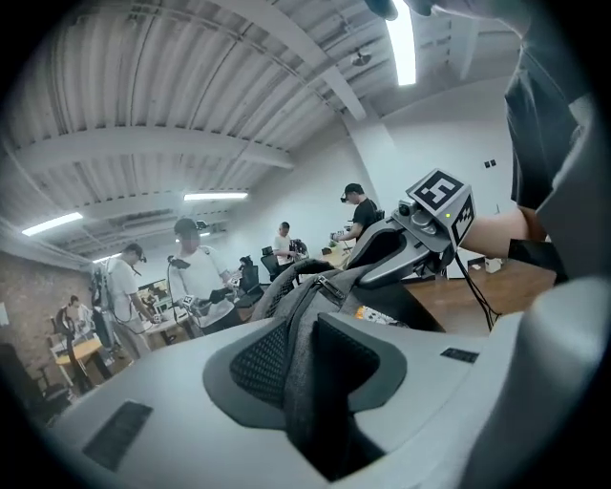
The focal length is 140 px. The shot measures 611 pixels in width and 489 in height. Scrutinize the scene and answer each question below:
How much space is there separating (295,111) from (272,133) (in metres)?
0.557

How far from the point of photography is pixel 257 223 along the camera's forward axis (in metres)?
4.000

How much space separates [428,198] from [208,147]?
228.0 centimetres

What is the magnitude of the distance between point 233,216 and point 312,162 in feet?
10.713

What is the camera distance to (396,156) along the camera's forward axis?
1745 mm

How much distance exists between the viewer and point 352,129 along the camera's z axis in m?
1.972

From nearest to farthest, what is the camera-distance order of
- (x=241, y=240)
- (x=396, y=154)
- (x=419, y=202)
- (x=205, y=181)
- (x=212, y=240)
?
(x=419, y=202) < (x=396, y=154) < (x=205, y=181) < (x=241, y=240) < (x=212, y=240)

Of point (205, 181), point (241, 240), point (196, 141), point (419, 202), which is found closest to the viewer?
point (419, 202)

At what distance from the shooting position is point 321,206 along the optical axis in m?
2.862

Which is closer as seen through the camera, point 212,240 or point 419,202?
point 419,202

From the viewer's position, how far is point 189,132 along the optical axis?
129.0 cm

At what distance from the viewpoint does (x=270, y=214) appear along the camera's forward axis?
3650 mm

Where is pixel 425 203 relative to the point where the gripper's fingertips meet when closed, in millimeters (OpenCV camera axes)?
(151, -102, 40)

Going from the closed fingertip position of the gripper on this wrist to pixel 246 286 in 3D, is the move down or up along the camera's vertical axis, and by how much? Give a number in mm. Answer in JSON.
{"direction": "down", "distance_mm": 831}

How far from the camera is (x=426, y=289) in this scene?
1.756 meters

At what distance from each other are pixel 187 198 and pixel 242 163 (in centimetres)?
128.8

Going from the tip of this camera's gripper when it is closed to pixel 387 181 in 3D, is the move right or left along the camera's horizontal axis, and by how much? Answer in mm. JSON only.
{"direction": "right", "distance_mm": 1275}

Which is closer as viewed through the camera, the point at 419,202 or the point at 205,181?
the point at 419,202

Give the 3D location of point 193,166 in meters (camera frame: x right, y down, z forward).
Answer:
(-1.946, -1.330, 2.037)

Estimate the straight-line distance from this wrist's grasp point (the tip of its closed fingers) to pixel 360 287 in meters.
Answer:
0.095

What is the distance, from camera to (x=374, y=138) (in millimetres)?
1831

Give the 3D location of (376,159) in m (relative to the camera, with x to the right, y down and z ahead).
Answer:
(1.145, -1.271, 1.909)

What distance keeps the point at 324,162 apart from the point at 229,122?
5.838 feet

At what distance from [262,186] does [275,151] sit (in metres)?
1.257

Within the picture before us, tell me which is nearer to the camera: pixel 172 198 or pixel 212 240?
pixel 172 198

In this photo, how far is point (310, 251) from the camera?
3273mm

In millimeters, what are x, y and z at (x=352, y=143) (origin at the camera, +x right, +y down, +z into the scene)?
(894, -1737, 2205)
